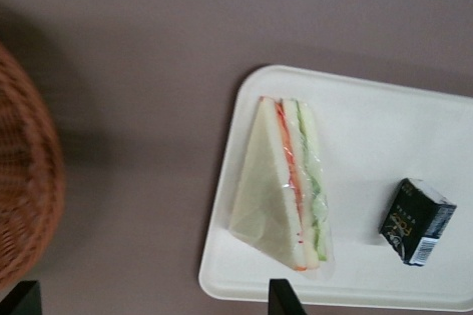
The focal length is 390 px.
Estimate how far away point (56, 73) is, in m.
0.33
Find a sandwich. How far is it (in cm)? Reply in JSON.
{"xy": [287, 185], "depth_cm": 32.0}
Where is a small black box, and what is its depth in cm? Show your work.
Pixel: (417, 221)
Opposite edges: (397, 251), (431, 189)
Span in the image = sqrt((431 - 397)**2 + (251 - 189)**2) = 71 px
Real span ~ 7.2 cm
Depth = focal length * real span / span in the image = 390 * 7.2 / 71 = 39.5 cm
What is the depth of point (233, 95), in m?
0.35
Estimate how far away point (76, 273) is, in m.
0.41
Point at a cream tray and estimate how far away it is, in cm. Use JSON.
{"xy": [472, 137], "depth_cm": 39.8}
